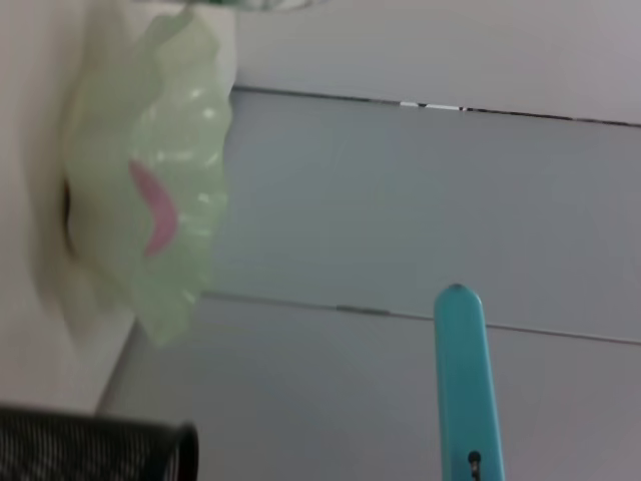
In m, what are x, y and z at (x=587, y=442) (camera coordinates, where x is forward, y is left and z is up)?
(0.457, -0.194, -0.150)

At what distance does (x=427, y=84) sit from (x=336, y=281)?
38.1cm

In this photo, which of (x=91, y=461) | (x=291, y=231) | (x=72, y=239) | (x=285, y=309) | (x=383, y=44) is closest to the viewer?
(x=91, y=461)

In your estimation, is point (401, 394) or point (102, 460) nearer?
point (102, 460)

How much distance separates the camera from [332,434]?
0.449 metres

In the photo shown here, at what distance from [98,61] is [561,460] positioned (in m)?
0.417

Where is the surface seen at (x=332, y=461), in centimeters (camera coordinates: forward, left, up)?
(43.5, -0.3, -15.7)

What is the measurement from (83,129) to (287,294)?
0.884 ft

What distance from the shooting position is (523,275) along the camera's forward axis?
59.2 cm

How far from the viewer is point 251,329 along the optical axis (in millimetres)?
518

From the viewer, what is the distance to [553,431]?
46.2cm

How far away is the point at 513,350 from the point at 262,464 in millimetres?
231

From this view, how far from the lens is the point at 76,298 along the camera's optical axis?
0.376 m

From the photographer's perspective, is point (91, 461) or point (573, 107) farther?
point (573, 107)

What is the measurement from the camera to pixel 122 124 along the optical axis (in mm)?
303

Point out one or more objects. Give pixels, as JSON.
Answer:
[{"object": "plate", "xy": [175, 201]}]

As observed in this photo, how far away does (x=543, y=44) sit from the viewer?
780 mm

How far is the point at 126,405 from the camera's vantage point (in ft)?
1.486
